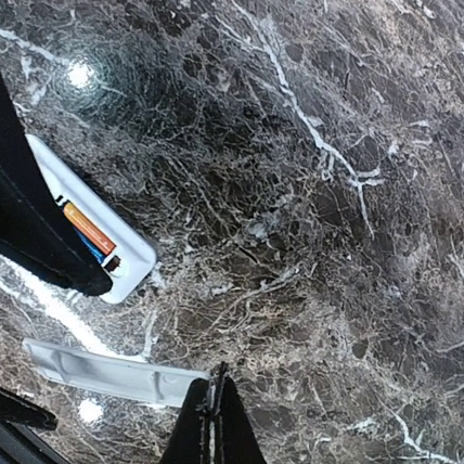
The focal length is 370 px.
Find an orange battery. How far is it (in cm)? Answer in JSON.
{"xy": [95, 235], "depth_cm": 23.5}
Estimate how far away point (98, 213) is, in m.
0.237
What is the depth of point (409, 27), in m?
0.294
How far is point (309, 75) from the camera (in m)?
0.278
